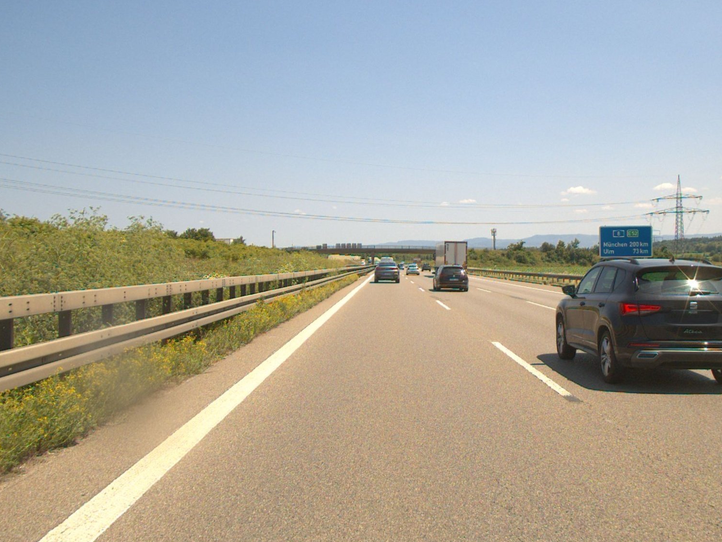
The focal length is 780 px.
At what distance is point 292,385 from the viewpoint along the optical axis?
9.75 metres

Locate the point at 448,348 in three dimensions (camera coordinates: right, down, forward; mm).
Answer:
(1588, 1330, 13999)

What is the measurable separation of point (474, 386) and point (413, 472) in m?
4.14

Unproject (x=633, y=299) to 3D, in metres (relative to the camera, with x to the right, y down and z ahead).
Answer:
(3.28, 0.33, 9.19)

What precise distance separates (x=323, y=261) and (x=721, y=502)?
4008 centimetres

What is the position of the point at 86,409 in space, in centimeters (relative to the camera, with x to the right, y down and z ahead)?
(-230, 110, 670)

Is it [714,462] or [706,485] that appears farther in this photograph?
[714,462]

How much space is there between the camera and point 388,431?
714 centimetres

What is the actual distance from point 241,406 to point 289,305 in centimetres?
1212

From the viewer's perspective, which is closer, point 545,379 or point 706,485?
point 706,485

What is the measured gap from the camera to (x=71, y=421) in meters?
6.49

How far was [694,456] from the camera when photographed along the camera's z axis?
608cm

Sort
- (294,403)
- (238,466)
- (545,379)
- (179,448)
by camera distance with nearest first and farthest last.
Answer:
(238,466)
(179,448)
(294,403)
(545,379)

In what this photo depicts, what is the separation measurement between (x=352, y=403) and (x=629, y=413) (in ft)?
9.51

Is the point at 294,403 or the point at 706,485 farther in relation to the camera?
the point at 294,403

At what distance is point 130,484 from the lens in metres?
5.45

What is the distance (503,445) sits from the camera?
6515 millimetres

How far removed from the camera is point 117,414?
7.65 meters

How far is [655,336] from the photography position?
8.37 metres

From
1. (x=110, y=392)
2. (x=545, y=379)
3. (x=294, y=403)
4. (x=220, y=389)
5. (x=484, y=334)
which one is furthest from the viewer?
(x=484, y=334)

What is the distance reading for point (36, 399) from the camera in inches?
248

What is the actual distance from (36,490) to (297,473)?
172 cm

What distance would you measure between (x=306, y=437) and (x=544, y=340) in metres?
9.42
